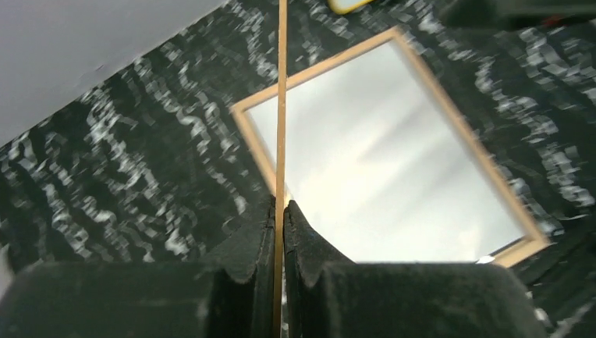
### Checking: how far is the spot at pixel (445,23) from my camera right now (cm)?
32.5 centimetres, roughly.

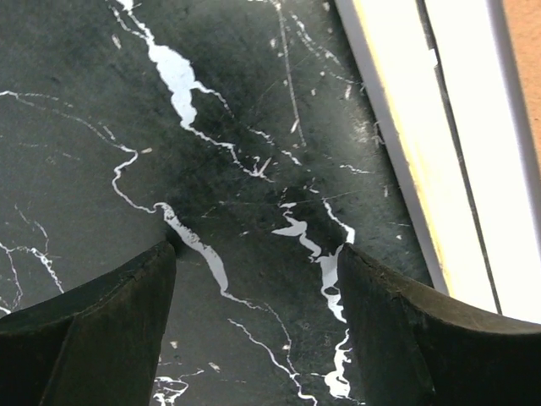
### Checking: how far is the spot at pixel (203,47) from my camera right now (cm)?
11.8 centimetres, roughly.

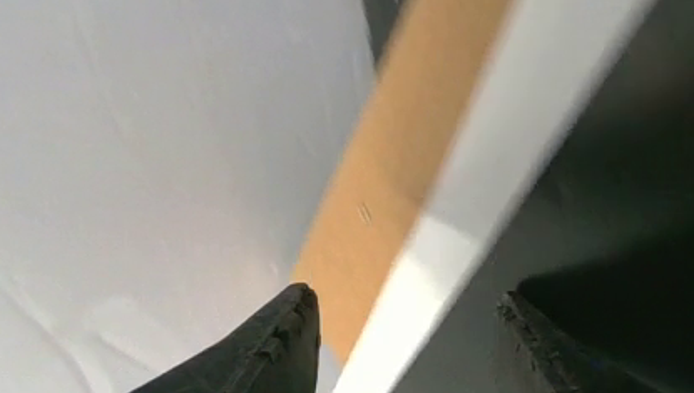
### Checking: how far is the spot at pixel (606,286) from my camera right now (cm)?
12.2 centimetres, roughly.

